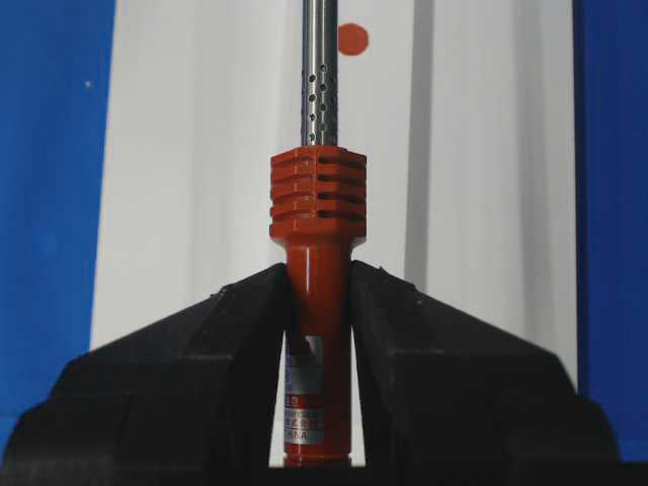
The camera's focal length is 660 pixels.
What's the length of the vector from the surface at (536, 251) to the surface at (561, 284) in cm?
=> 1.9
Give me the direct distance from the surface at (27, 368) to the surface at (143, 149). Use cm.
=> 11.4
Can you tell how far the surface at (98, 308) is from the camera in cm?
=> 30.3
